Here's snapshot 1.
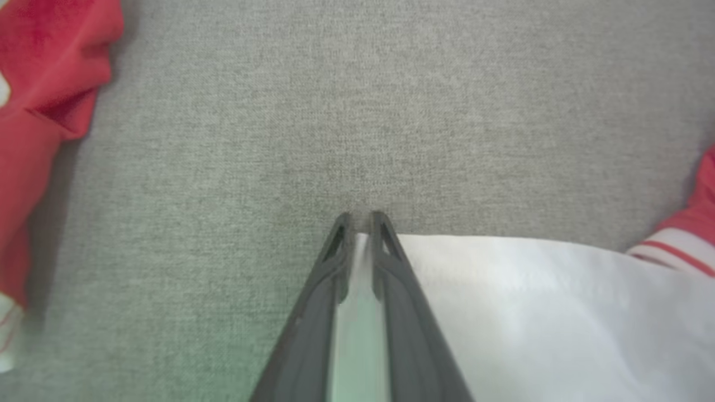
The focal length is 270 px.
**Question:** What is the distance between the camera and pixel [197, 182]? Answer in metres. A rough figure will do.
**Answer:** ~0.11m

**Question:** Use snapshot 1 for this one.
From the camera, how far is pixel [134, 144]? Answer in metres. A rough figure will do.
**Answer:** ~0.11m

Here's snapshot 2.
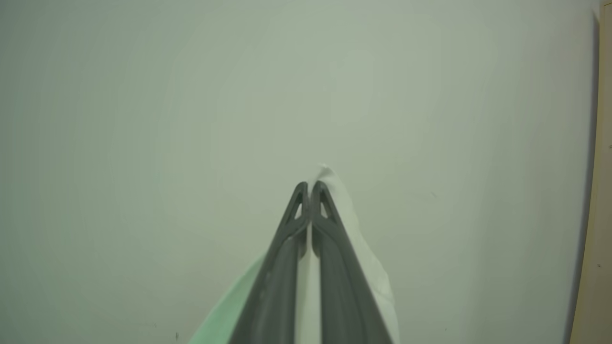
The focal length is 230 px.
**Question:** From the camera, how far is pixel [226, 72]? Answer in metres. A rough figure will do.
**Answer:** ~0.47m

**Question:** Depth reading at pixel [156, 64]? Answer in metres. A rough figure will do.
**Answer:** ~0.45m

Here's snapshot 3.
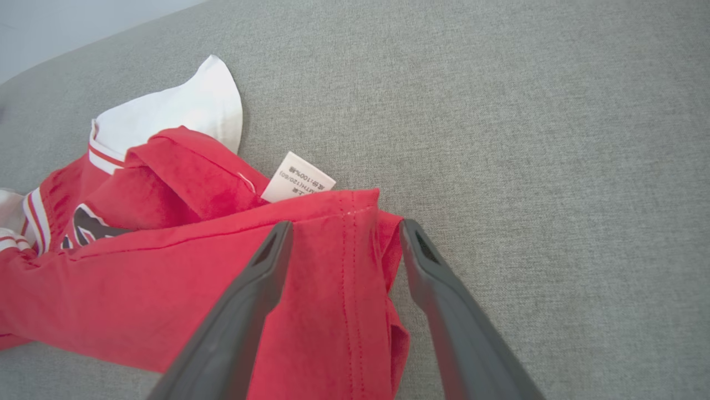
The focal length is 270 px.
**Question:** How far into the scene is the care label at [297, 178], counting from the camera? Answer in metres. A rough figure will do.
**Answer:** ~0.13m

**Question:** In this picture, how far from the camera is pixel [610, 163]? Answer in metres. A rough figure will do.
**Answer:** ~0.14m

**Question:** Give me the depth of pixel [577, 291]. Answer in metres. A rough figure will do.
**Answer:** ~0.13m

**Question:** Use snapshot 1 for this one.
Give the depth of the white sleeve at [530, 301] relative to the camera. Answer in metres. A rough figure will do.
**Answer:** ~0.09m

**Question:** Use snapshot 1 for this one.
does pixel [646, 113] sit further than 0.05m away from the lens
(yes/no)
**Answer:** Yes

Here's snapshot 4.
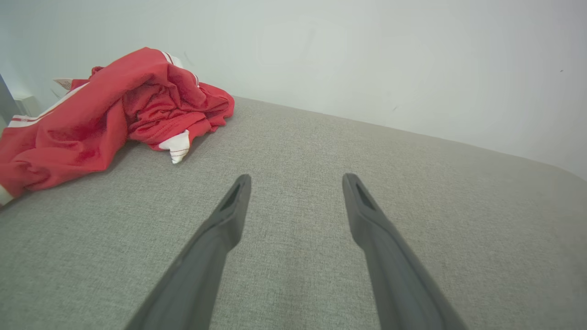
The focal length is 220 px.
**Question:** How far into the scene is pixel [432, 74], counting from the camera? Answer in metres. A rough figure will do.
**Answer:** ~0.57m

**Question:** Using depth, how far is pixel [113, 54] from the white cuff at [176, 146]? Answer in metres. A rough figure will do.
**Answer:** ~0.59m

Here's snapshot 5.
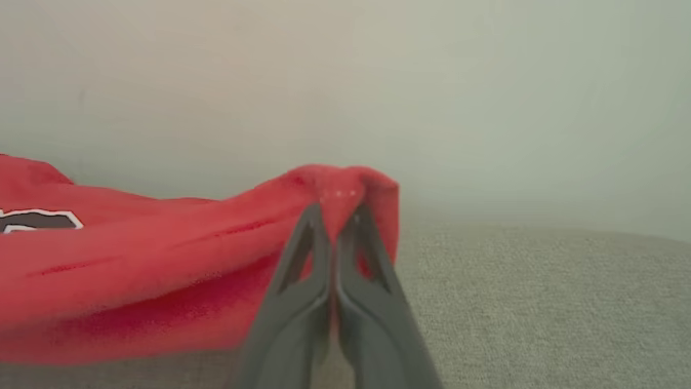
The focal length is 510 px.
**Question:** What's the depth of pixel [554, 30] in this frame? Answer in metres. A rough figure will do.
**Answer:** ~0.36m

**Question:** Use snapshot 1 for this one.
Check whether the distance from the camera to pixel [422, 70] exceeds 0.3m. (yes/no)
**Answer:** No

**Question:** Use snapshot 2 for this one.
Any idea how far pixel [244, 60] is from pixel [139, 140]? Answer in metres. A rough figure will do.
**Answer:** ~0.26m

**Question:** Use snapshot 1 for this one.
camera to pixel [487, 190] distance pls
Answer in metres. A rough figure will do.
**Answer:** ~0.11m

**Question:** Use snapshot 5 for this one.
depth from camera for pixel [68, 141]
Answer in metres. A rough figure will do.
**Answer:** ~0.42m

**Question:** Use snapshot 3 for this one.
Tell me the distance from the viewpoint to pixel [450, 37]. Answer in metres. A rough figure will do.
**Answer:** ~0.19m

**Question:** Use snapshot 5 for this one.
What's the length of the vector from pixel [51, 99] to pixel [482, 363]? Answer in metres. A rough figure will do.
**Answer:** ~0.37m

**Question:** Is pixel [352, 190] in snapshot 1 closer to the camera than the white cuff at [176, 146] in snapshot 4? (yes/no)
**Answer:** Yes

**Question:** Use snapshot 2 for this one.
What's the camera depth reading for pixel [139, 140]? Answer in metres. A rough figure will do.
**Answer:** ~0.44m

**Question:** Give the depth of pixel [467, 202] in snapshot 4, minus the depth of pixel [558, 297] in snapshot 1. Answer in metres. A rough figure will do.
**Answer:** 0.20m

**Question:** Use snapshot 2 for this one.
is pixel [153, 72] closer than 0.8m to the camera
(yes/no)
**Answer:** Yes

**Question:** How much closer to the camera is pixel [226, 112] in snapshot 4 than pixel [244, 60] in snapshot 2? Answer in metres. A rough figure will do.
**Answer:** 0.13m

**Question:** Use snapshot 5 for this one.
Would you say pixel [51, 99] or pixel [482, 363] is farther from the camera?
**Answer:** Pixel [51, 99]

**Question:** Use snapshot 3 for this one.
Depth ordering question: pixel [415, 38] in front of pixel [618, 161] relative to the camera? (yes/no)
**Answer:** No

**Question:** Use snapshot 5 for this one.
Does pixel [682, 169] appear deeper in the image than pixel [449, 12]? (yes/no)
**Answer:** Yes

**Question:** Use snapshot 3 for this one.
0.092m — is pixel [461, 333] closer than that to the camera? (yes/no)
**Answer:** Yes

